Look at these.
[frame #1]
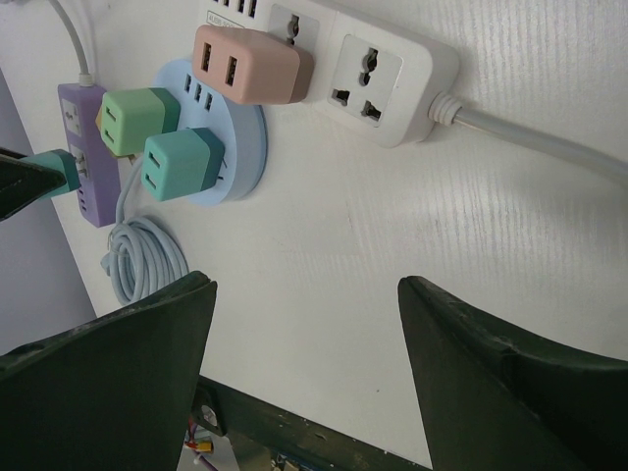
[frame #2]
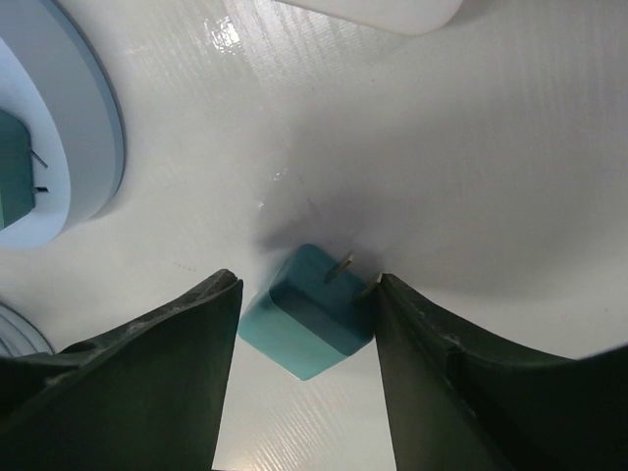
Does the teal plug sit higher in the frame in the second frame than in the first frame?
No.
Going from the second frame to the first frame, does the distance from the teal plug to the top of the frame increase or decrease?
Decrease.
